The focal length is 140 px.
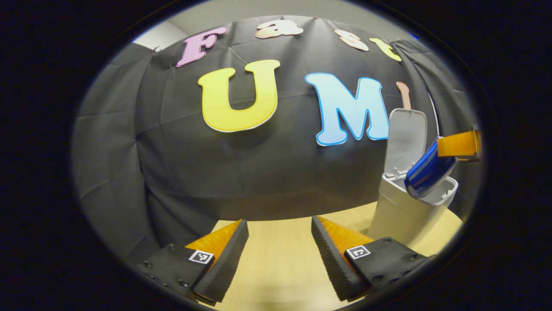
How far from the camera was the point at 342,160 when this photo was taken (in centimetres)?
48.3

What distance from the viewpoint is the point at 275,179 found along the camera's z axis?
511 mm

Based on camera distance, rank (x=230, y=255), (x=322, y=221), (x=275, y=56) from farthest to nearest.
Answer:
(x=275, y=56)
(x=322, y=221)
(x=230, y=255)

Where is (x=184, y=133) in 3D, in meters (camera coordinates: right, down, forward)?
(-0.389, -0.124, 0.479)

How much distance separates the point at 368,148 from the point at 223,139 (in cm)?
57.4

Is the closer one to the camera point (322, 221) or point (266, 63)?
point (322, 221)

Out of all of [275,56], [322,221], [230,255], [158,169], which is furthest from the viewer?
[158,169]

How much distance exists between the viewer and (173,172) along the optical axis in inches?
20.07

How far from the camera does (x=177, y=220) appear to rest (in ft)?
1.846

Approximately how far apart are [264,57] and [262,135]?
15.54 inches

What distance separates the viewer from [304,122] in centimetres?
47.0

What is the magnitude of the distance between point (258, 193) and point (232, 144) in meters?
0.239

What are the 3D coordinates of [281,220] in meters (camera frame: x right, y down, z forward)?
(0.022, 0.314, 0.567)

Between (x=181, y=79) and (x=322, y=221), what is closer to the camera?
(x=322, y=221)

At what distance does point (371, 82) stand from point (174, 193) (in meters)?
1.129

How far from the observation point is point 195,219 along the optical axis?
0.566 meters

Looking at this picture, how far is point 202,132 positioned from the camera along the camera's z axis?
18.83 inches

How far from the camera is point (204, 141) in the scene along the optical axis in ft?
1.588

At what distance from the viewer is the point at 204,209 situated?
0.551 metres

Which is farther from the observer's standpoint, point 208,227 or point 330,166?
point 208,227

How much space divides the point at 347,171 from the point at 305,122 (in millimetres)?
266

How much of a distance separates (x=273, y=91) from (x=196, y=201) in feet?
2.066

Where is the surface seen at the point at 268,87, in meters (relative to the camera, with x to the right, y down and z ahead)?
(-0.032, -0.306, 0.446)
